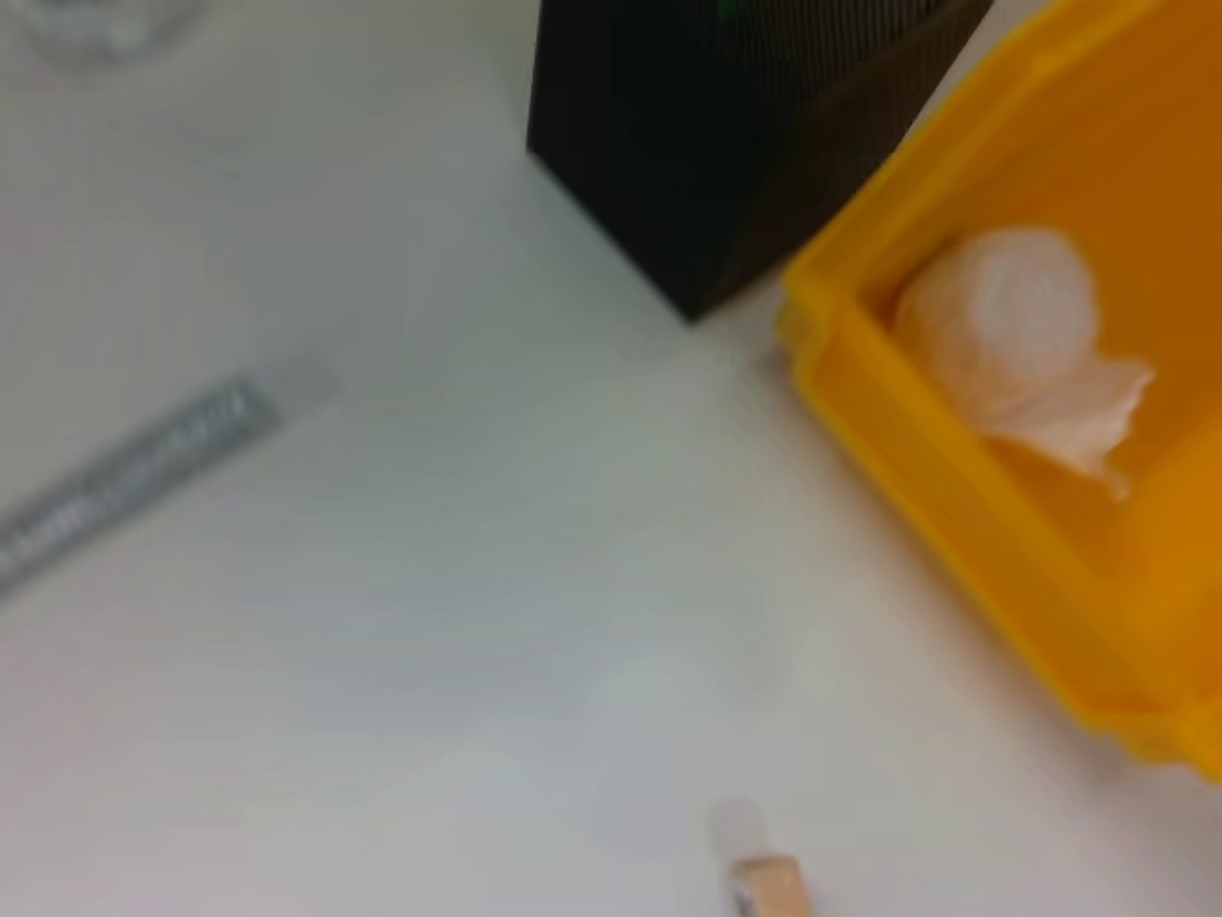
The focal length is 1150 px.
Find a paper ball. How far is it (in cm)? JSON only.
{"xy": [1022, 344], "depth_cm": 27.0}
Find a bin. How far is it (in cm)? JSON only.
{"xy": [955, 518], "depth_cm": 25.9}
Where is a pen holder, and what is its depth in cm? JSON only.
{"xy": [726, 115], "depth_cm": 24.0}
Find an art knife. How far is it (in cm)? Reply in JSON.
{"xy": [134, 480], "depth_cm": 27.6}
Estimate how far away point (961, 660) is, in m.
0.294
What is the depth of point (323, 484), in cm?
28.2
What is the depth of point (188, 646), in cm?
26.7
